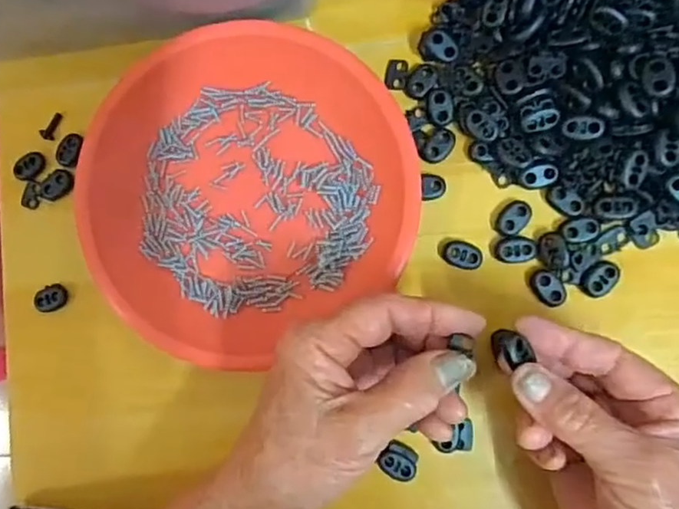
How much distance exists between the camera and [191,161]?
34.4 centimetres

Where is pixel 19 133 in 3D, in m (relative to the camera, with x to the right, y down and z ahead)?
(-0.207, -0.078, 0.342)

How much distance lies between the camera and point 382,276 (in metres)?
0.323

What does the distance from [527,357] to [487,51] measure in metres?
0.170

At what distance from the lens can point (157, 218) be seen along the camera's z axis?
340 millimetres

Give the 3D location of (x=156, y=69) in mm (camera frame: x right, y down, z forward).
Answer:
(-110, -111, 325)

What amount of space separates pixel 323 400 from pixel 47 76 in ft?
0.869

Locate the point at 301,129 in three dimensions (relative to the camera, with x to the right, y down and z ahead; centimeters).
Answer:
(-2.4, -7.5, 34.2)

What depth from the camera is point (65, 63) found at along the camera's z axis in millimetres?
338

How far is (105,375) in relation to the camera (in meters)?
0.350

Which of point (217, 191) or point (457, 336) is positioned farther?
point (217, 191)

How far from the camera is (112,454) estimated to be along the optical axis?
35.0cm

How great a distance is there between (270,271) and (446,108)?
13.9cm

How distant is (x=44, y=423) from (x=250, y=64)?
0.256 meters

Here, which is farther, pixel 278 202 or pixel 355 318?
pixel 278 202

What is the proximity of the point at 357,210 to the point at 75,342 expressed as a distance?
0.195m

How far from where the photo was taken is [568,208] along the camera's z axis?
339 mm

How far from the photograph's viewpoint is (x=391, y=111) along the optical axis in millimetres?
319

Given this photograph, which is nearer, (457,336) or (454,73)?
(457,336)

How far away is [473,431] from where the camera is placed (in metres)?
0.342

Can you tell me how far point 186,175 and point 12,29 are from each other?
14.3 centimetres

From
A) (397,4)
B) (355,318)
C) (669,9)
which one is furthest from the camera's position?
(397,4)

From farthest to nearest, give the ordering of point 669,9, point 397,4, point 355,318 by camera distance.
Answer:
1. point 397,4
2. point 669,9
3. point 355,318
